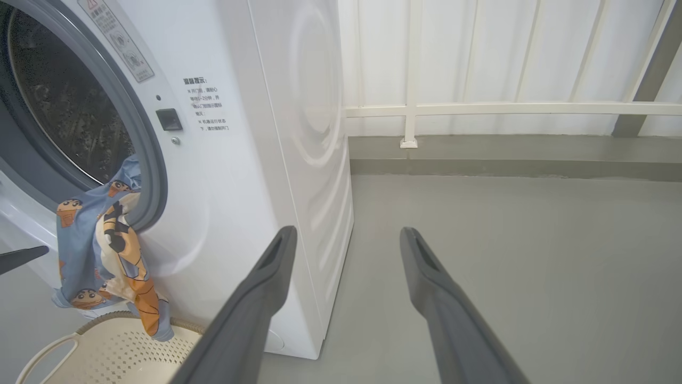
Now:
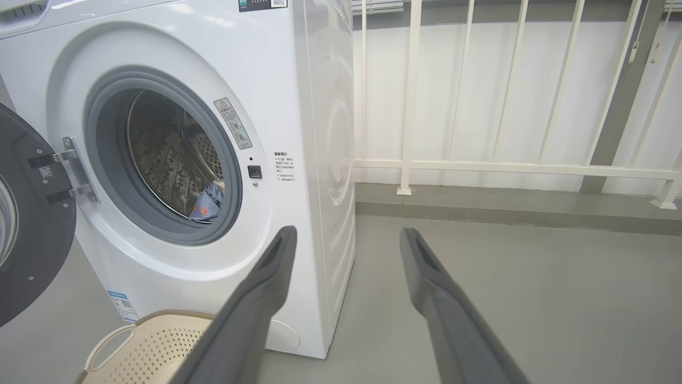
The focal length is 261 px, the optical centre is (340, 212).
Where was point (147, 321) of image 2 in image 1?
[92, 327]
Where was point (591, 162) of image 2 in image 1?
[635, 97]
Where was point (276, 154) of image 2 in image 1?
[187, 83]
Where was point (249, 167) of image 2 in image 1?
[159, 113]
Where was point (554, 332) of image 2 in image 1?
[597, 310]
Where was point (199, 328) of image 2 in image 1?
[158, 331]
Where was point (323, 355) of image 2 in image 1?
[314, 355]
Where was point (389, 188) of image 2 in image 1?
[391, 141]
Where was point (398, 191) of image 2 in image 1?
[402, 143]
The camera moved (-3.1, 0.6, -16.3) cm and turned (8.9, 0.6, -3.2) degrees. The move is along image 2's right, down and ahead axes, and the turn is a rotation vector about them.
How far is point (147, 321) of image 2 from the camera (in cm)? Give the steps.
Same point in image 1: (92, 327)
Lens distortion: too large to triangulate
Depth by eye ≈ 57.8 cm
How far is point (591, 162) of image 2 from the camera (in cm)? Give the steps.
Same point in image 1: (635, 97)
Lens distortion: too large to triangulate
Depth by eye ≈ 119.4 cm
